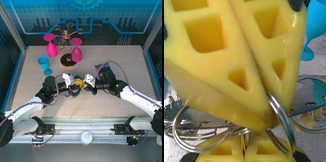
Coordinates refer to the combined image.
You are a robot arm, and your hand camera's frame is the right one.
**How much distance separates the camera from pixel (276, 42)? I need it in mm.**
44 millimeters

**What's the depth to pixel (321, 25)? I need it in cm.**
35 centimeters

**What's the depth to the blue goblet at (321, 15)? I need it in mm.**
330 millimeters

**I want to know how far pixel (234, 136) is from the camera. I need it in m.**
0.08 meters

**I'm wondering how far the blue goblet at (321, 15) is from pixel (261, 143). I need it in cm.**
36 centimeters

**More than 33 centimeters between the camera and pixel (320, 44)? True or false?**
True

